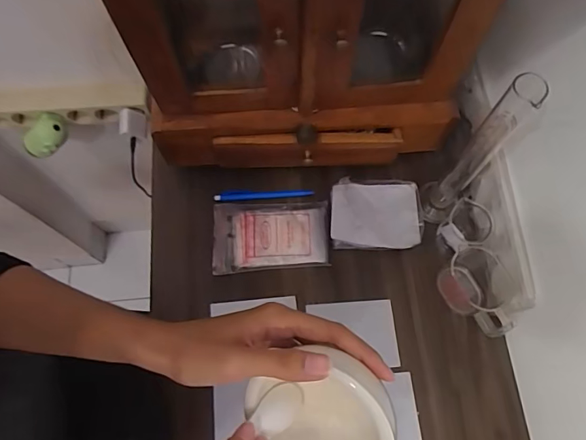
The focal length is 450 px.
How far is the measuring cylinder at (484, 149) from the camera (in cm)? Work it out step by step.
Edges: (542, 76), (427, 221)
True size across the line of sight: about 21.0 cm
Size in the image = sqrt((542 - 427)^2 + (221 - 76)^2) = 185 px
Distance = focal length * true size / size in the image = 450 * 21.0 / 185 = 51.1 cm
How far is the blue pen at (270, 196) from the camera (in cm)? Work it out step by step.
Edges: (213, 197), (313, 193)
True size across the line of sight: about 14.3 cm
Size in the image = sqrt((313 - 213)^2 + (197 - 193)^2) = 100 px
Distance = focal length * true size / size in the image = 450 * 14.3 / 100 = 64.3 cm
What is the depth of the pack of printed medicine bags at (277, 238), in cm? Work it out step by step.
Edges: (213, 239), (328, 237)
True size across the line of sight: about 15.6 cm
Size in the image = sqrt((328 - 213)^2 + (239 - 237)^2) = 115 px
Distance = focal length * true size / size in the image = 450 * 15.6 / 115 = 61.0 cm
